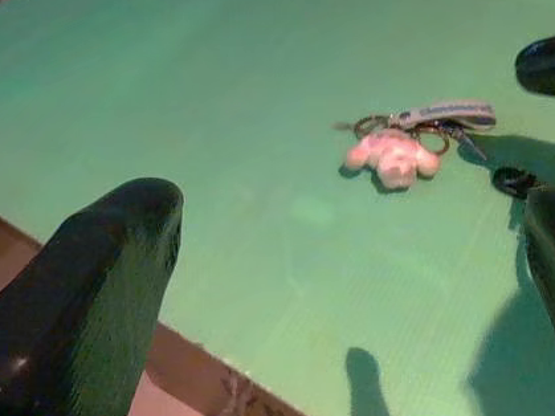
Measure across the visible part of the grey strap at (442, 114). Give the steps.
Real span ≈ 6.1 cm
Edge pixels: (394, 114), (494, 114)
Span in the image = 494 - 394 = 100 px
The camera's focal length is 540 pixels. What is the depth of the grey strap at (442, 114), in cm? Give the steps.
Depth = focal length * real span / span in the image = 540 * 6.1 / 100 = 32.9 cm
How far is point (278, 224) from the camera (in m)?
0.297
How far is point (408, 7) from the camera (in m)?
0.437
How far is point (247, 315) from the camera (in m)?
0.263
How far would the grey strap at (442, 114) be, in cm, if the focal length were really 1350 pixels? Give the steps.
Depth = focal length * real span / span in the image = 1350 * 6.1 / 100 = 82.3 cm
